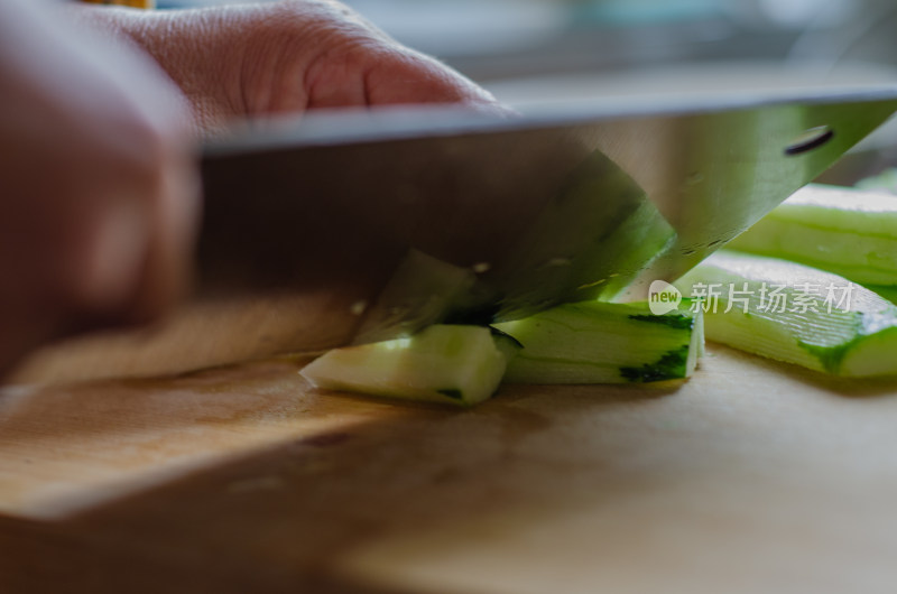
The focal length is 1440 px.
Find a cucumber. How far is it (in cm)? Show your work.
Location: (419, 367)
Opposite edges: (301, 371), (511, 353)
Span in the image = sqrt((511 - 301)^2 + (371 - 353)^2) = 211 px
Real span ≈ 4.0 cm
Distance = focal length * real span / span in the image = 1440 * 4.0 / 211 = 27.3 cm
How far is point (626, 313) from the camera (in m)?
0.284
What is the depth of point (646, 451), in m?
0.242
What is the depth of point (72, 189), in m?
0.180
